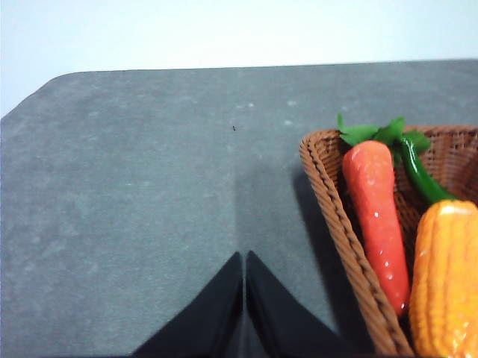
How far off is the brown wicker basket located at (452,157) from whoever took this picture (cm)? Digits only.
33.4
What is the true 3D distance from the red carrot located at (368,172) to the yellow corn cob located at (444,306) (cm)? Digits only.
11.6
